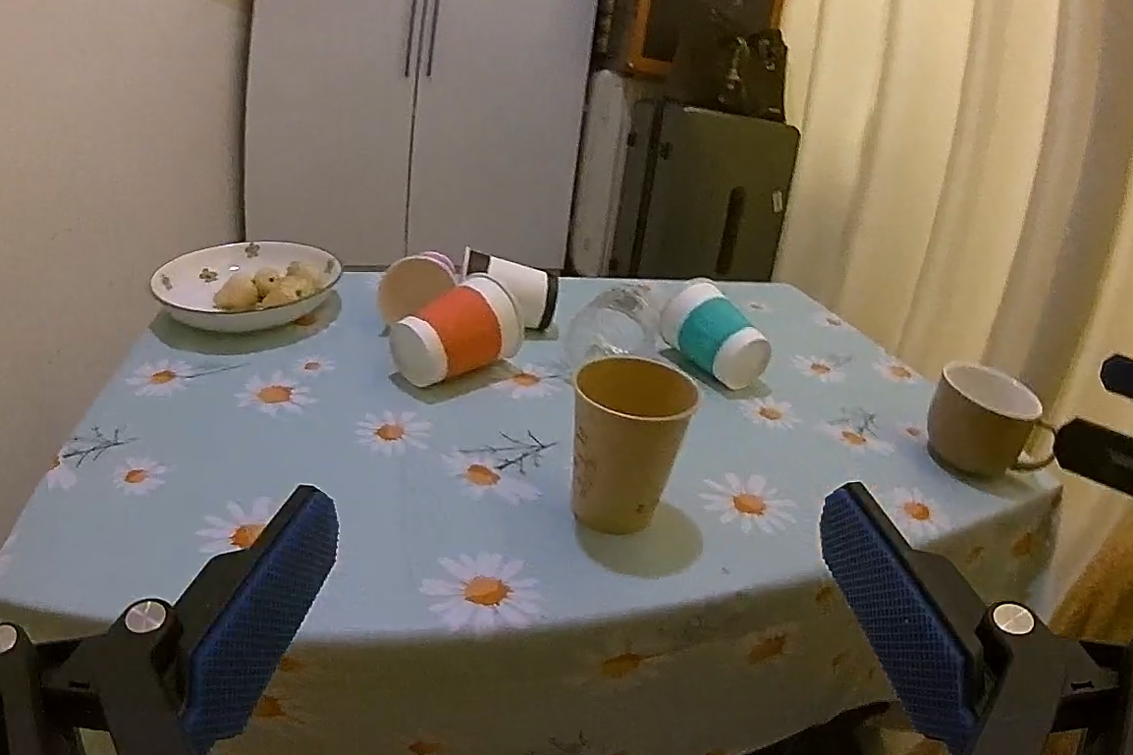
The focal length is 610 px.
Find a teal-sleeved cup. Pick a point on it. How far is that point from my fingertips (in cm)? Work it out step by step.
Where the fingertips would meet: at (584, 482), depth ≈ 13.1 cm
Teal-sleeved cup: at (714, 335), depth ≈ 52.6 cm
Forward = object depth - fingertip depth = 52.6 - 13.1 = 39.5 cm
Right of the fingertips ≈ 11.4 cm
Down from the fingertips ≈ -2.5 cm
Straight-line distance = √(forward² + right² + down²) = √(39.5² + 11.4² + (-2.5)²) = 41.2 cm
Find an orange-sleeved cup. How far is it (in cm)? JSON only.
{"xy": [456, 338], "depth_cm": 45.7}
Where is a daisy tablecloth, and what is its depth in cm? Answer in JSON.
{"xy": [346, 453], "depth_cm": 37.3}
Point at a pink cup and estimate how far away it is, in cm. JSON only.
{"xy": [414, 281], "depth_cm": 52.8}
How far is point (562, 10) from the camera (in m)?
1.64
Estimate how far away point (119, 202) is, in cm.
82.1
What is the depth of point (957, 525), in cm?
36.7
